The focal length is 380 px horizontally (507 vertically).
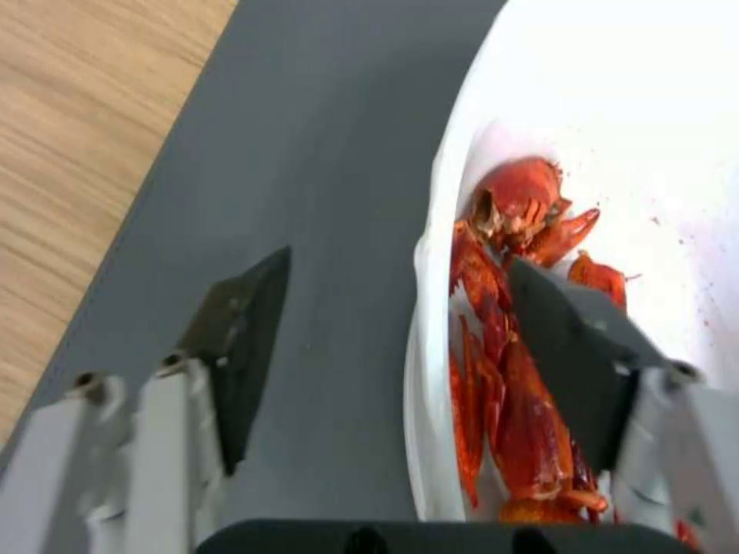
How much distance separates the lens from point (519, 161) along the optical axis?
171mm

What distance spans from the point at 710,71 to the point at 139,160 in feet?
0.855

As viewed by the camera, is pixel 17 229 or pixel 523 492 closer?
pixel 523 492

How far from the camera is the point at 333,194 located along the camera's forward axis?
0.627ft

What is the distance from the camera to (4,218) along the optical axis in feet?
0.532

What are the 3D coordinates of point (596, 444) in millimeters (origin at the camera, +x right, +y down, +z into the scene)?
(57, 31, 93)

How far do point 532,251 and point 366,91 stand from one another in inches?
4.31

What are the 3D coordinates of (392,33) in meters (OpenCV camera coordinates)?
(0.014, -0.109, 0.222)

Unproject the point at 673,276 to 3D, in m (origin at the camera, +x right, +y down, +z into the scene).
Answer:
(0.158, -0.001, 0.192)

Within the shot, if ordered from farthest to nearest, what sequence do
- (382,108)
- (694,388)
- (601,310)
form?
(382,108)
(601,310)
(694,388)

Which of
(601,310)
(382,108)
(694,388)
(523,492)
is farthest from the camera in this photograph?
(382,108)

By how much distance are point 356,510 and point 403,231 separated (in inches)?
4.01

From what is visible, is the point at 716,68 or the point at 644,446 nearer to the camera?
the point at 644,446

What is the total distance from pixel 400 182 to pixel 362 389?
8.4 centimetres

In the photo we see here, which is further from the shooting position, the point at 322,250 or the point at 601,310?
the point at 322,250

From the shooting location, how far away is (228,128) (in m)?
0.189

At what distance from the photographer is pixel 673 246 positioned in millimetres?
192

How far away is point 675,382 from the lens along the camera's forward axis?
78mm

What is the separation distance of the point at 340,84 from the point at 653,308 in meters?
0.189

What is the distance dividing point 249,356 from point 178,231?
9.3cm

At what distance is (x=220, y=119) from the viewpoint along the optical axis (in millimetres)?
189

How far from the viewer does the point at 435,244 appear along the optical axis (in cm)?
8.5

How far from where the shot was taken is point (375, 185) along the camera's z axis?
197 mm
